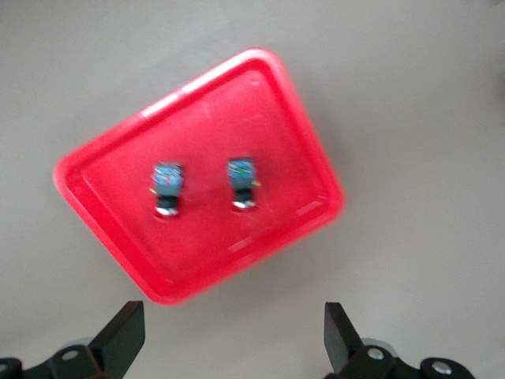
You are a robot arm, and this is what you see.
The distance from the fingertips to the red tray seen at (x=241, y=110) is 30.9cm.
